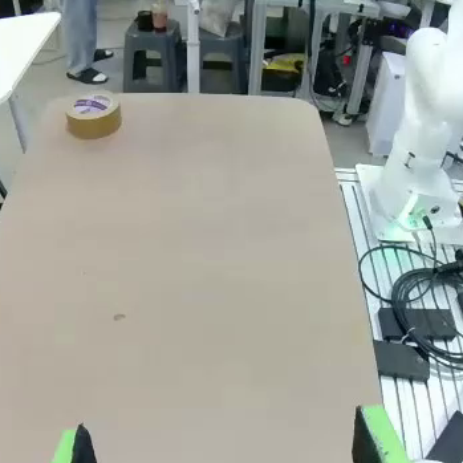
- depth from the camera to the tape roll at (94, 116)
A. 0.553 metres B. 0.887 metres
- B
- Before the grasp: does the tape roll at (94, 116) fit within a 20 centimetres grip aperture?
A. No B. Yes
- B
